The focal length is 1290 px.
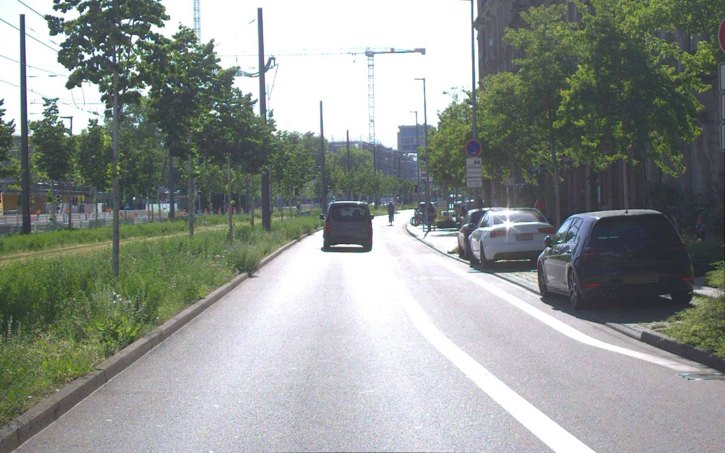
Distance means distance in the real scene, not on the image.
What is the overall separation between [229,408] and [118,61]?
33.6 feet

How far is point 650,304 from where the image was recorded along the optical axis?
19046mm

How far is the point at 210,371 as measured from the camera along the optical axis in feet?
39.5

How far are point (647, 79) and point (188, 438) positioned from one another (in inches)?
862

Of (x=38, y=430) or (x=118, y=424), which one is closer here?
(x=38, y=430)

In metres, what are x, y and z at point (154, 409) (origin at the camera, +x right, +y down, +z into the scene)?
(-1.55, 1.41, 9.77)

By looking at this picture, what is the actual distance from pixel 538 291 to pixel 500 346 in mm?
8823

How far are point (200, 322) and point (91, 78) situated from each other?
4.51m

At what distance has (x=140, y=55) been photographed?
65.3 feet

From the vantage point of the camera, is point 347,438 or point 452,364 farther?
point 452,364

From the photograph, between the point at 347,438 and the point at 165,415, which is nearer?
the point at 347,438

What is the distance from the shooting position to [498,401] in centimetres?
1035

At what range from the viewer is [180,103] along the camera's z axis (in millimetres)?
28466

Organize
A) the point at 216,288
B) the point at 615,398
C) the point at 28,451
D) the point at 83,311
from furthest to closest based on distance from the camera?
1. the point at 216,288
2. the point at 83,311
3. the point at 615,398
4. the point at 28,451

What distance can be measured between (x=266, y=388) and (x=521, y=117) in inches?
1163

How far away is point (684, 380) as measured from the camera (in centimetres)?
1177

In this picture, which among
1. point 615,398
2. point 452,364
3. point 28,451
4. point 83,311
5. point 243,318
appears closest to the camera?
point 28,451

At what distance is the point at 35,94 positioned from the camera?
54.5m

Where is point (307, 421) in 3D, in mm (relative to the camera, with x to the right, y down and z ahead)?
(-375, 1420, 9250)

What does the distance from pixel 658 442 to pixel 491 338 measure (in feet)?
22.3

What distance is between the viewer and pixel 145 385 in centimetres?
1100

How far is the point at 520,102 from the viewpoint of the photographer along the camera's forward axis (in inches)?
1535

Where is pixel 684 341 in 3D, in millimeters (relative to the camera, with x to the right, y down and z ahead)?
(3483, 1274, 13882)
